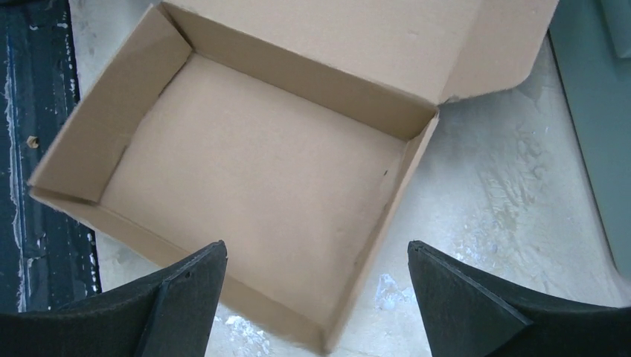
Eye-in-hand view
Q1. distance from camera to the surface at (163, 175) in cm? Format: JSON
A1. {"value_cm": 30.7}

Q2. the depth at the surface at (219, 265) in cm? Format: JSON
A2. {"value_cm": 13.5}

Q3. Quick sanity check: the surface at (228, 24) more than 49 cm out from the camera? Format: JSON
A3. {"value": false}

Q4. I'd like to know the distance between the surface at (219, 265) and the surface at (79, 163). [cm] Format: JSON
A4. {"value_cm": 21.9}

Q5. From where the camera sits, does the surface at (105, 155) lie nearer than the surface at (612, 150)? Format: JSON
A5. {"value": false}

Q6. So how far away from us is the surface at (363, 103) in this picture in cm? Format: JSON
A6. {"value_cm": 27.1}

